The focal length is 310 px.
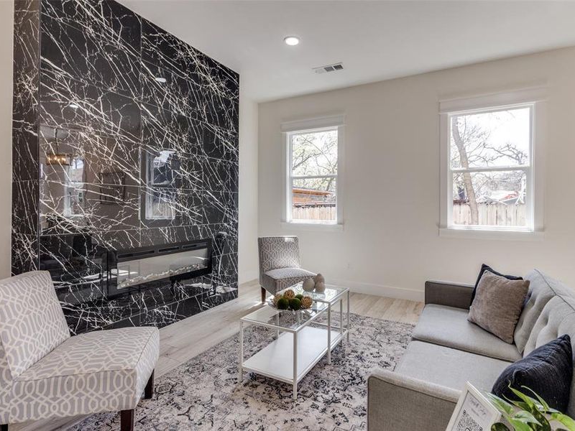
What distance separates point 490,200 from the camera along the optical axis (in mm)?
3680

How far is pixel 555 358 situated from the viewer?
108 cm

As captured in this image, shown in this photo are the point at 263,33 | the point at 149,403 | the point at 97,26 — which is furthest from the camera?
the point at 263,33

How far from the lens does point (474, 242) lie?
146 inches

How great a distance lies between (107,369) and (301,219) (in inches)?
143

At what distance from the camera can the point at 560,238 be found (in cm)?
331

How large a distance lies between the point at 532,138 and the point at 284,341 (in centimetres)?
346

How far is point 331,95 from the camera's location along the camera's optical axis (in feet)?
15.0

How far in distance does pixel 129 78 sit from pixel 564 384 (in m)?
3.53

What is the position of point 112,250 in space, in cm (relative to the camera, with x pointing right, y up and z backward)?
(-153, -31, -276)

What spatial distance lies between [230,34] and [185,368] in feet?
10.2

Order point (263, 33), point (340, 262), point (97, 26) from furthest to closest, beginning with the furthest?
point (340, 262)
point (263, 33)
point (97, 26)

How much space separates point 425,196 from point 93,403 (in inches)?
150

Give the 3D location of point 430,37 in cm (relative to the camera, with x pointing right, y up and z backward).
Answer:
(145, 180, -313)

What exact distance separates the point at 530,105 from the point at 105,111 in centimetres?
435

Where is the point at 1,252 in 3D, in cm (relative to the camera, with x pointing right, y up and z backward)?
(-212, -27, -235)

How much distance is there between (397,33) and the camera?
308 centimetres

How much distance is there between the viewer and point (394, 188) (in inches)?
164

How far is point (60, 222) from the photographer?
2399 mm

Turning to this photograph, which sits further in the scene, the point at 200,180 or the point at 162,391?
the point at 200,180

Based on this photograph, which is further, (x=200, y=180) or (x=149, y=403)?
(x=200, y=180)

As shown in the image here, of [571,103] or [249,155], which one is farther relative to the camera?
[249,155]

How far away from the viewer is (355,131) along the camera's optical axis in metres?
4.41
